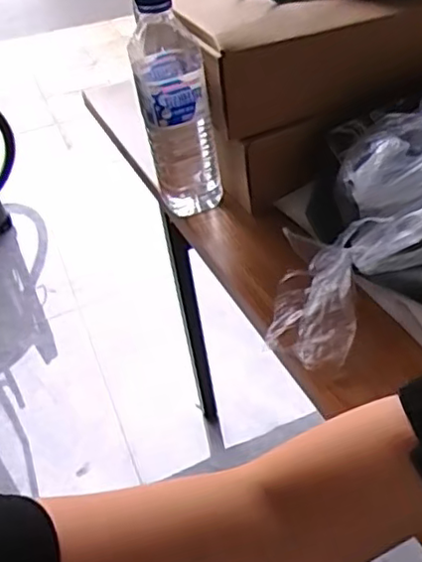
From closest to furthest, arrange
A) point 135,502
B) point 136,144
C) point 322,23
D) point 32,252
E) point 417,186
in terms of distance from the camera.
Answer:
point 135,502
point 417,186
point 322,23
point 136,144
point 32,252

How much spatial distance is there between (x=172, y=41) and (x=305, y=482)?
0.445 m

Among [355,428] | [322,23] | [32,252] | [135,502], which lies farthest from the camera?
[32,252]

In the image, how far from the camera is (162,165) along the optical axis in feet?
2.100

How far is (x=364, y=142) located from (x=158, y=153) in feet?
0.682

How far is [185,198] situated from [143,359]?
1080 millimetres

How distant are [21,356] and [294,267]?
4.015 feet

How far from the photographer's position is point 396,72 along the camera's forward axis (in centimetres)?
59.7

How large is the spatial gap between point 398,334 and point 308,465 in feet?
0.726

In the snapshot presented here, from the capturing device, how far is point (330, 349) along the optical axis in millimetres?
490

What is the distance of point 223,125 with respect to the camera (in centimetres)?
59.4

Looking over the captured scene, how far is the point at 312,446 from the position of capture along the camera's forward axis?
1.088 feet

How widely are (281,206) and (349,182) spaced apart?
143 millimetres

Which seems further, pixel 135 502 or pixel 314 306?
pixel 314 306

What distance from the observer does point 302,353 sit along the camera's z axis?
0.490m

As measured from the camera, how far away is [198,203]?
2.186 feet

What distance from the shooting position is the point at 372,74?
59.6 centimetres

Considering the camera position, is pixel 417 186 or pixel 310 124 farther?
pixel 310 124

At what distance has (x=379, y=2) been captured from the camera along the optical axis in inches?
23.80

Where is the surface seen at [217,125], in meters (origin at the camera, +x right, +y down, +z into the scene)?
(0.007, -0.148, 0.595)

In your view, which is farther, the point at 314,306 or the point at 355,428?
the point at 314,306

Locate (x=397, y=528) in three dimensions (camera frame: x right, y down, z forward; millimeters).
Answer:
(95, 126, 320)

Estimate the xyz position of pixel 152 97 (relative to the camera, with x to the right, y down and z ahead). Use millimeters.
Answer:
(-53, -168, 576)
